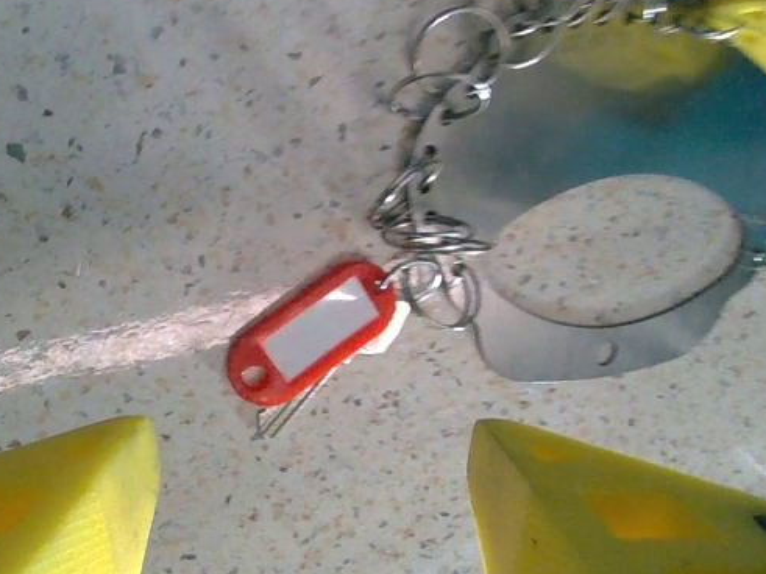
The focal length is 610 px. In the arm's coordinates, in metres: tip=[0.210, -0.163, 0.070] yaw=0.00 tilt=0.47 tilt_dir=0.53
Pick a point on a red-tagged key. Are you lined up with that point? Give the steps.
Red-tagged key: pixel (312, 333)
Going straight down, the gripper lands at: (211, 311)
Error right in the picture ≈ 0.026 m
Error up in the picture ≈ -0.009 m
Picture right, in the arm's axes = (cos(yaw), sin(yaw)) = (cos(0.00), sin(0.00)) = (1.000, 0.000)
Picture up, in the arm's axes = (-sin(yaw), cos(yaw)) = (0.000, 1.000)
Move = error right * picture right + error up * picture up = 0.026 * (1.000, 0.000) + (-0.009) * (0.000, 1.000) = (0.026, -0.009) m
Goal = tip + move = (0.210, -0.163) + (0.026, -0.009) = (0.236, -0.172) m
Length of the move = sqrt(0.026^2 + (-0.009)^2) = 0.028 m
Lined up (within 0.02 m)? 0.028 >= 0.02, so no
